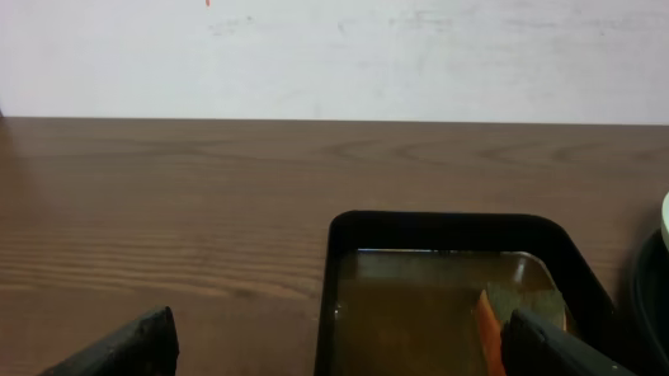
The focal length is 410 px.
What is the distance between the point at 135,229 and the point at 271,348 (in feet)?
0.64

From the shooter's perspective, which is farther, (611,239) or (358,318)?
(611,239)

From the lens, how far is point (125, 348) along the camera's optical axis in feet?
0.24

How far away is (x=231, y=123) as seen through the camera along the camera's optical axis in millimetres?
600

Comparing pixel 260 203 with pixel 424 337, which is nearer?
pixel 424 337

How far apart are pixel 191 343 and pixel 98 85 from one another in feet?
1.55

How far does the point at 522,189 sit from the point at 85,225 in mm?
449

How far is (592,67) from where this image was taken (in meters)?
0.55

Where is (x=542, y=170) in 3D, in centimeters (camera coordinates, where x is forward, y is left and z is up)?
(48.1, -24.6, 2.0)

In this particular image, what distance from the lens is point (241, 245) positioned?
370mm

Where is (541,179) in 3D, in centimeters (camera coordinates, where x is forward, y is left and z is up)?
(46.4, -23.6, 0.9)

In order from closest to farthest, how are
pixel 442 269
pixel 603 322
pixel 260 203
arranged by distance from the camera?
pixel 603 322, pixel 442 269, pixel 260 203

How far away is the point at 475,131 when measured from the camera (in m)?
0.57

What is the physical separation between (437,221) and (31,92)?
24.38 inches

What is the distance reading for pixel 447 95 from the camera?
58.1cm

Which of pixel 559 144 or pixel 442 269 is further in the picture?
pixel 559 144

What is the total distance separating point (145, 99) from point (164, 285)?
1.219 ft

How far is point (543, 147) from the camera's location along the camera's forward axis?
0.53 meters

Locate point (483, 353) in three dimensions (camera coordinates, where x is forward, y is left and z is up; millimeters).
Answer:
(273, -99, -110)

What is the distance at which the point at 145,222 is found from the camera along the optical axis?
15.79 inches

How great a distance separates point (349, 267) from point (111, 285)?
192 mm

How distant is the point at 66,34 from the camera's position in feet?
1.84

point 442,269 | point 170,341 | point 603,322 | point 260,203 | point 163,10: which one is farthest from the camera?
point 163,10
